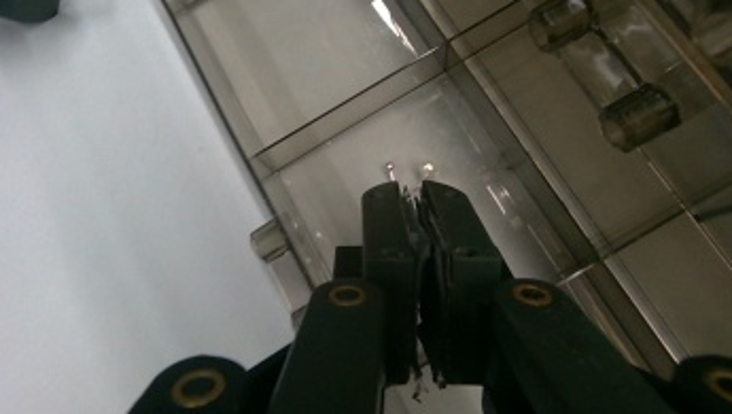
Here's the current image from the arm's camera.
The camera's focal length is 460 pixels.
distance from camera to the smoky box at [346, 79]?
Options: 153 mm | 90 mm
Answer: 153 mm
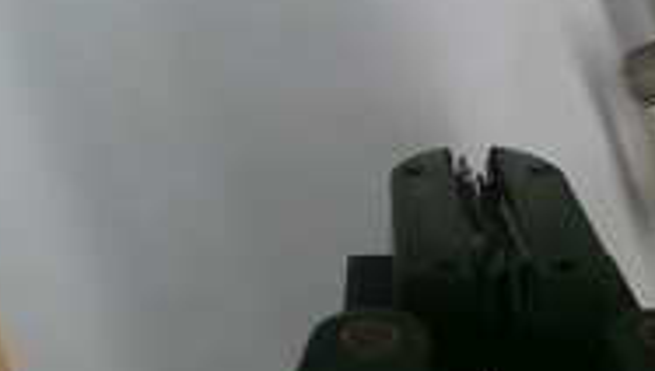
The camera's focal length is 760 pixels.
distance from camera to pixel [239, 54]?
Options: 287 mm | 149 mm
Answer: 149 mm
